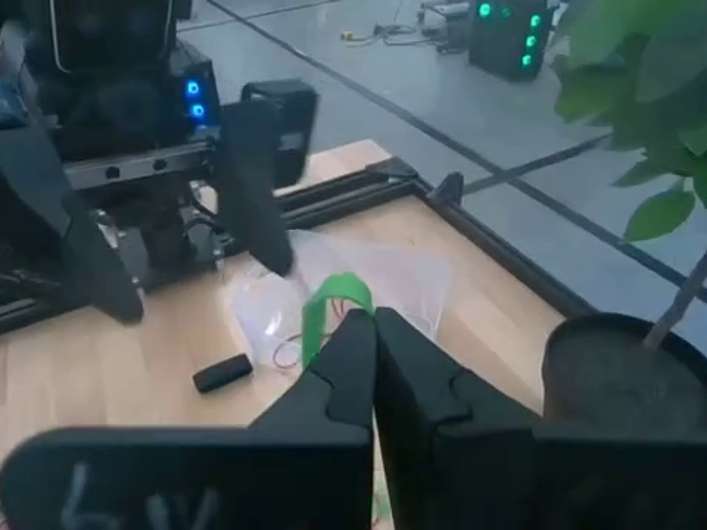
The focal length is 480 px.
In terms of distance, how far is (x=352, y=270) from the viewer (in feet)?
2.00

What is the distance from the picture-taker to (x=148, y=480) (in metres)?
0.03

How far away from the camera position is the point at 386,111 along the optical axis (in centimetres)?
337.9

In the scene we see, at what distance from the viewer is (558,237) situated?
2202 mm

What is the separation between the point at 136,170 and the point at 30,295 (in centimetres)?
43.1

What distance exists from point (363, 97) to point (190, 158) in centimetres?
357.6

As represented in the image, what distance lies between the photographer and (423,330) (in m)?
0.53

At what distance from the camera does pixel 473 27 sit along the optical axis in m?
3.85

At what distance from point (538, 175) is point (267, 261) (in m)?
2.66

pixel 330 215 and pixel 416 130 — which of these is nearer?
pixel 330 215

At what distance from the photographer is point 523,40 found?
3555 mm

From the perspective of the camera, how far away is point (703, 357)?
1.247ft

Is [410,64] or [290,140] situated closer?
[290,140]

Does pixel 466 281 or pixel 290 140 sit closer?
pixel 290 140

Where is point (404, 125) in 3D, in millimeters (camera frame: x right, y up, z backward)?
(330, 921, -3184)

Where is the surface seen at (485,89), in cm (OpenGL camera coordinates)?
(96.5, 129.9, -358.9)

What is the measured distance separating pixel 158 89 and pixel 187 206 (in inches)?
15.36
